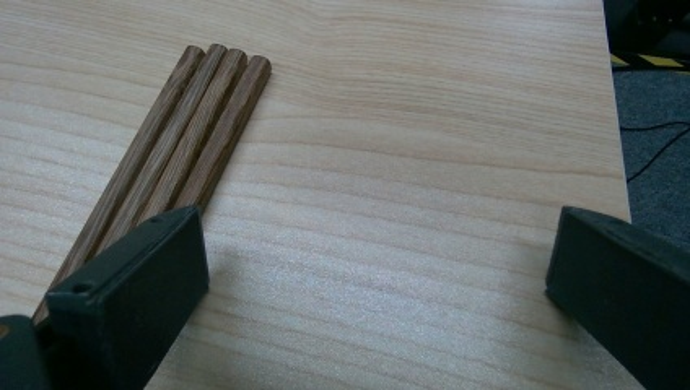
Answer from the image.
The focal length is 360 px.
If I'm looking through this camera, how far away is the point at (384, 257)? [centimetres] About 10.0 cm.
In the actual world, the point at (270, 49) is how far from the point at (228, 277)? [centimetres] About 8.9 cm.
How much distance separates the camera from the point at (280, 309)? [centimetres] About 9.4 cm.
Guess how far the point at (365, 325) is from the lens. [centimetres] About 9.2 cm.
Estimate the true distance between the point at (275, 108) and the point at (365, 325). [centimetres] About 7.8 cm.
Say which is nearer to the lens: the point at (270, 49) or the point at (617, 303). The point at (617, 303).
